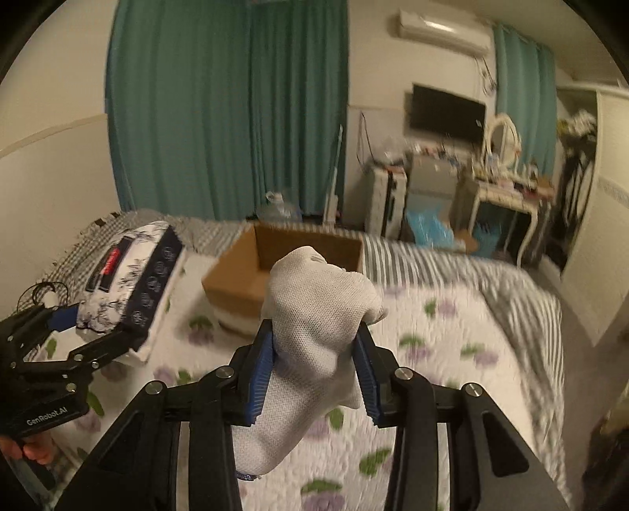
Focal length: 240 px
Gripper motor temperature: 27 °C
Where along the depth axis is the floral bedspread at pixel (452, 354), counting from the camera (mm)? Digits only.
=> 324
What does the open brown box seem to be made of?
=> It seems to be made of cardboard.
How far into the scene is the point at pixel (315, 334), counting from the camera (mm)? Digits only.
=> 106
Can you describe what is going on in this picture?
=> A black gripper holds a bunched-up, light grey fabric item above a bed with a floral cover. An open brown box and a patterned package sit on the bed, and a second black gripper is visible at the left. Behind the bed are green curtains, a wall-mounted screen, an air conditioner and a dressing table with a mirror.
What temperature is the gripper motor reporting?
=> 27 °C
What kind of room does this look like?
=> It looks like a bedroom.
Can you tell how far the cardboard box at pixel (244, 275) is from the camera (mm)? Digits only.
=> 455
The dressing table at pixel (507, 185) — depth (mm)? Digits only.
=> 1518
